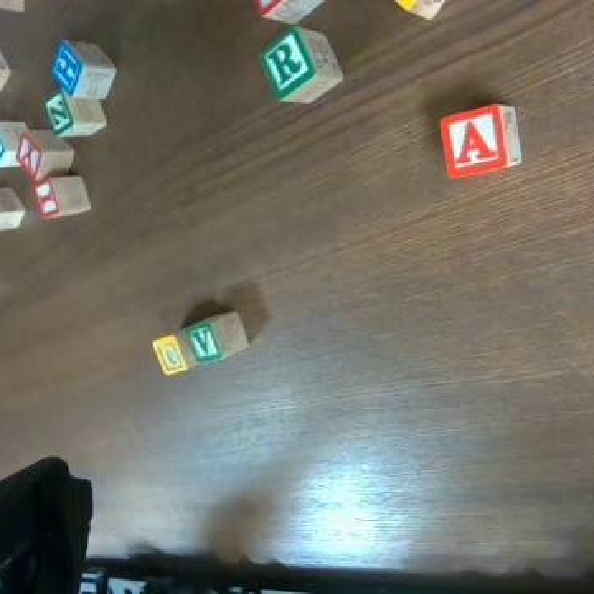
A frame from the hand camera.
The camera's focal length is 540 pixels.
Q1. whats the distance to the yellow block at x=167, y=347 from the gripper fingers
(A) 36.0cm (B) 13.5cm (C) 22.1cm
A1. (A) 36.0cm

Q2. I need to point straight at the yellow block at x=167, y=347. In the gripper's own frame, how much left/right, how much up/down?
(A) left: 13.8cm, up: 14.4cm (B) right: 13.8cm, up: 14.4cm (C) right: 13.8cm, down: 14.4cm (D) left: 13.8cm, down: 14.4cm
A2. (D) left: 13.8cm, down: 14.4cm

